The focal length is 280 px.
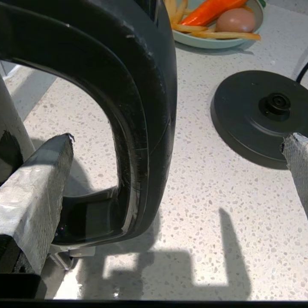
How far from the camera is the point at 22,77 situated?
0.27m

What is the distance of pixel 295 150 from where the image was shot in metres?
0.12

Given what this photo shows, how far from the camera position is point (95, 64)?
0.208ft

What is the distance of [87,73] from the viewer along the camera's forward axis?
0.07 m

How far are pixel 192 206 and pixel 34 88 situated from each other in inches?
8.13

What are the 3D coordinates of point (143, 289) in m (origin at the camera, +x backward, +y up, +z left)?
(-0.218, -0.108, 0.009)

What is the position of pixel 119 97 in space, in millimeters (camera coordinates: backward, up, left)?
(-71, 14, 9)

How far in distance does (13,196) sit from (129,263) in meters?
0.16

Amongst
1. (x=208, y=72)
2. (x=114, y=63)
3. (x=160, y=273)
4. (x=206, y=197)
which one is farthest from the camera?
(x=208, y=72)

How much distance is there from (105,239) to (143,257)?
0.349ft

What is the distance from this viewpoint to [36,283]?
70mm

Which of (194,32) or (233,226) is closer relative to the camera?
(233,226)

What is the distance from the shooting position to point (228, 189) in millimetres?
279

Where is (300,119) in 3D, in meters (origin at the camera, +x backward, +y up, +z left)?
(-0.320, 0.040, -0.172)

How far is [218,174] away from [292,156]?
0.17 m

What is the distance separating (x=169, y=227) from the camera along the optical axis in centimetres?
24.9

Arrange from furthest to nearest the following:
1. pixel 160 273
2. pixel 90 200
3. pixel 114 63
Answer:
pixel 160 273 → pixel 90 200 → pixel 114 63

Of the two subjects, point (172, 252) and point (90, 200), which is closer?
point (90, 200)

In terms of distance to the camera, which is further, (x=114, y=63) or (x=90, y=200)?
(x=90, y=200)

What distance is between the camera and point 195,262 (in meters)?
0.23

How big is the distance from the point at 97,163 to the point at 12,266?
203 mm

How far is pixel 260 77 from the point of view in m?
0.35

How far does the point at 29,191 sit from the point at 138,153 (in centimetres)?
3.8
